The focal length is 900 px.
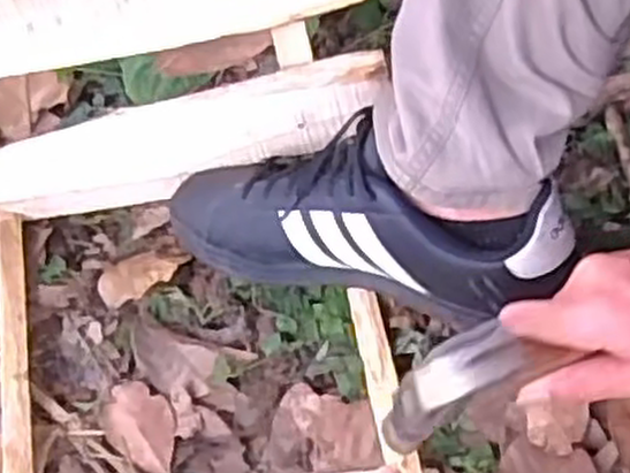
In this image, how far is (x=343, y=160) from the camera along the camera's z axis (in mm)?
547

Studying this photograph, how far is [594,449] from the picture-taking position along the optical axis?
0.543 meters

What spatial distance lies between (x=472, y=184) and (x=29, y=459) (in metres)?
0.331

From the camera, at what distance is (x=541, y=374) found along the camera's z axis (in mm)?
461

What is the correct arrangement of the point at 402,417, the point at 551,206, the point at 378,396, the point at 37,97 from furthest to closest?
the point at 37,97
the point at 378,396
the point at 551,206
the point at 402,417

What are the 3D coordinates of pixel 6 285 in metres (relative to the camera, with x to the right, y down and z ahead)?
(-0.219, 0.034, 0.649)

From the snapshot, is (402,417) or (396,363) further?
(396,363)

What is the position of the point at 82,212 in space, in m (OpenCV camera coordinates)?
(-0.177, -0.019, 0.693)

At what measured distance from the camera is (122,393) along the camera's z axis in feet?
2.013

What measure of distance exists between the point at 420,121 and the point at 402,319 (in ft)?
0.520

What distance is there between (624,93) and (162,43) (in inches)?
13.20

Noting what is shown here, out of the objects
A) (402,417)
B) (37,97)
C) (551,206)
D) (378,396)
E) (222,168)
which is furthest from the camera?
(37,97)

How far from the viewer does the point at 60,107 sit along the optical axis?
0.744m

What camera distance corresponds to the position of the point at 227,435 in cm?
58.2

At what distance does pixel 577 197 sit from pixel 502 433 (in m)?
0.167

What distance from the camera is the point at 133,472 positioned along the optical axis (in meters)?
0.579

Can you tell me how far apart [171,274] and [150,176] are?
7.1 centimetres

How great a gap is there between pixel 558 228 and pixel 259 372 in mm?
221

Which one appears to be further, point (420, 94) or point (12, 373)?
point (12, 373)

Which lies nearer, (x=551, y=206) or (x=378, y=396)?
(x=551, y=206)

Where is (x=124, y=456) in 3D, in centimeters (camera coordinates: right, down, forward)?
(-11.9, 13.7, 58.5)

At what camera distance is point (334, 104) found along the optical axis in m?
0.595

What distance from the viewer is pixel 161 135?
2.008 ft
